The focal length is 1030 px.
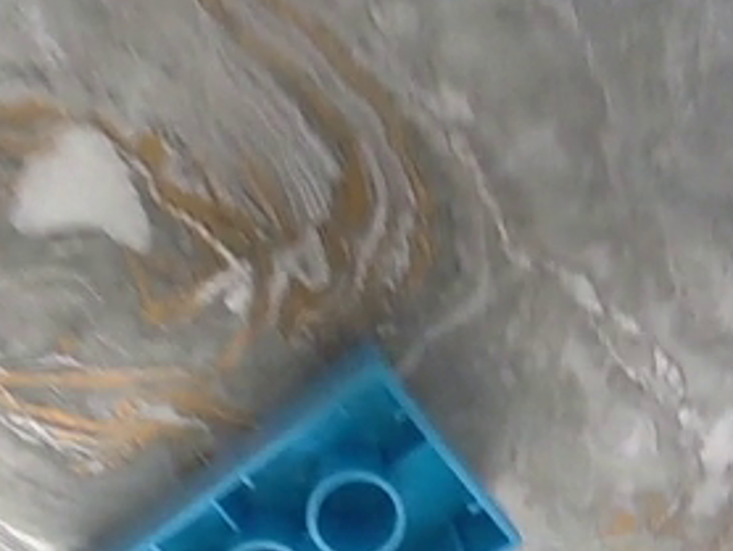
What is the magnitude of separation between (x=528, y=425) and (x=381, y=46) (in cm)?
6.2

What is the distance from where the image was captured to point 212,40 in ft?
0.504

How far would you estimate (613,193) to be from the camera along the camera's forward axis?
0.522ft

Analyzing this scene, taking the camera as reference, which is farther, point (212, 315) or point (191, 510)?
point (212, 315)

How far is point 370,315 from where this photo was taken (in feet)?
0.522

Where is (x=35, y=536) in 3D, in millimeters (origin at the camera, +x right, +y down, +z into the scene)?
(-54, 42, 160)

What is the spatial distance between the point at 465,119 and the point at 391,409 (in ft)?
0.147

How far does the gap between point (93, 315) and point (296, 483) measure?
0.042 metres

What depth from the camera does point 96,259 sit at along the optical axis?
156mm

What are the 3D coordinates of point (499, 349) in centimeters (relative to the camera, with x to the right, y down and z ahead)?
(2.0, 1.1, 16.1)

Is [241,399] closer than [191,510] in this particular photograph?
No

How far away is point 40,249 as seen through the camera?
15.5 cm

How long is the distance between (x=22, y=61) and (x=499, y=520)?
0.096 meters

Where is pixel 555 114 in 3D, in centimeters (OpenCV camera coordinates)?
(2.7, -2.3, 15.8)

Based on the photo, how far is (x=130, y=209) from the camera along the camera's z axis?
6.12 inches

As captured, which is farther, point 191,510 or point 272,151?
point 272,151

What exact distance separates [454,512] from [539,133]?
0.057m

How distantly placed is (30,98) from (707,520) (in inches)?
4.82

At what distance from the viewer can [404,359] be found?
16.0 cm

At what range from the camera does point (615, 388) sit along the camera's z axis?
0.162m

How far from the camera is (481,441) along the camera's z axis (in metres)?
0.162
